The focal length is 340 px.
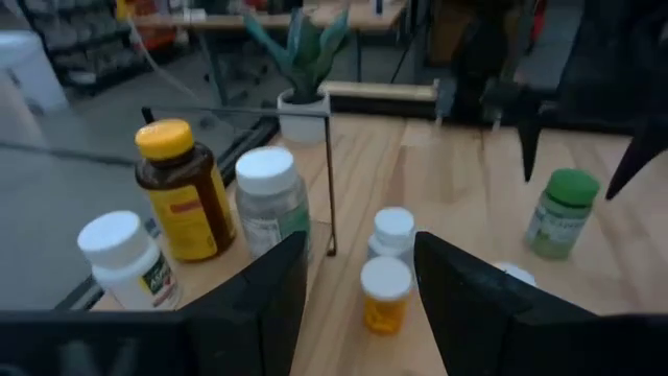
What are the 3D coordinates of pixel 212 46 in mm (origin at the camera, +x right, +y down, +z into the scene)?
(-1049, -1224, 2842)

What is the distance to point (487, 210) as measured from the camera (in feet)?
1.527

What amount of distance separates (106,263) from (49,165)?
114.87 inches

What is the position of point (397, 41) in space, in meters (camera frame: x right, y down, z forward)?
(0.639, -1.574, 3.535)

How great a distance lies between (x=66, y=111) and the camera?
3248mm

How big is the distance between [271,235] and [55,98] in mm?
4022

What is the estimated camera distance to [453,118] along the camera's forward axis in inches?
26.44

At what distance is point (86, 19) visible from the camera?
3.318m

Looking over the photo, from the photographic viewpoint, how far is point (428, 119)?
700 mm

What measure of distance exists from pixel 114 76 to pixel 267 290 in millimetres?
4449

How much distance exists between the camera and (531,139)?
1.096 ft

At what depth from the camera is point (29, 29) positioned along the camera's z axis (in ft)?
9.878

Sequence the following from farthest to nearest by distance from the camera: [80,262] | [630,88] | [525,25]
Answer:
[525,25], [80,262], [630,88]

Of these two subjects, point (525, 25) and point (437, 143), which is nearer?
point (437, 143)

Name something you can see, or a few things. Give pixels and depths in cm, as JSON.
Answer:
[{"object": "yellow cap", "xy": [165, 140], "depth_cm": 28.3}]

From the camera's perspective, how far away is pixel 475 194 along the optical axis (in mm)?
495

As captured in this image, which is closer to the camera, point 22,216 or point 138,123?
point 22,216

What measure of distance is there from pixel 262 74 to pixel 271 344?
3.807 metres
